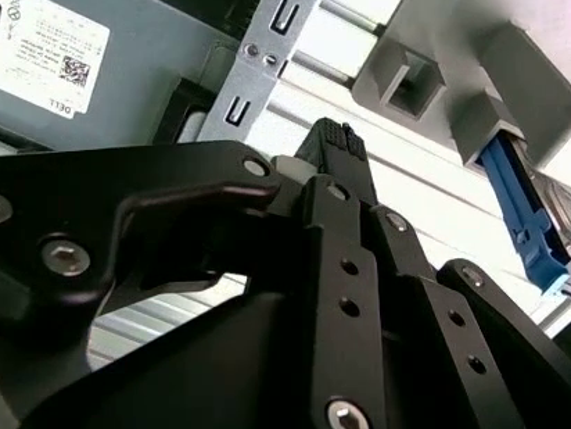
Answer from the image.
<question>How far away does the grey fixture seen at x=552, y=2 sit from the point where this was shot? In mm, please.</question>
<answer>318 mm</answer>
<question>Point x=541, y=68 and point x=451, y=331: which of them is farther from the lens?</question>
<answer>Point x=541, y=68</answer>
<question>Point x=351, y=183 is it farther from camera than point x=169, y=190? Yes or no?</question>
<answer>Yes</answer>
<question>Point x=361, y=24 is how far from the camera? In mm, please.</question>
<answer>341 mm</answer>
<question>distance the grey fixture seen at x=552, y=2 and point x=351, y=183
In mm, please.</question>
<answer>260 mm</answer>
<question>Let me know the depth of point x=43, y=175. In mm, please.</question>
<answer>84 mm</answer>
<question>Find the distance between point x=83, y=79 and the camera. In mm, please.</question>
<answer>207 mm</answer>
